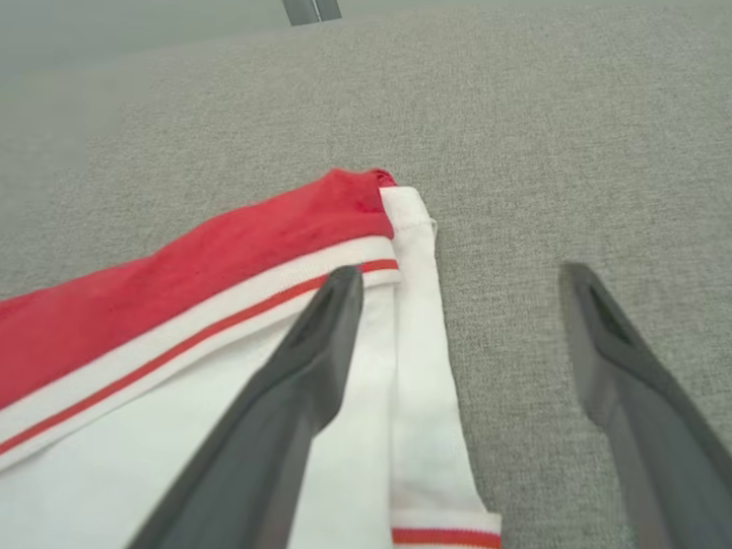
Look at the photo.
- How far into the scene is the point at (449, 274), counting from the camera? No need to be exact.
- 18 cm.
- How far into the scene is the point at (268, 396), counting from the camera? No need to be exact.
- 8 cm.
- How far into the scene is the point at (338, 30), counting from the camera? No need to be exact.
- 34 cm.
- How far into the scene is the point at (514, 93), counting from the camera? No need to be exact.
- 23 cm.
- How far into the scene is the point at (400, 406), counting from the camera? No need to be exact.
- 15 cm.
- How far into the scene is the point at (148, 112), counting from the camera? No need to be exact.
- 31 cm.
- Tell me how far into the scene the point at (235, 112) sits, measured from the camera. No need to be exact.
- 28 cm.
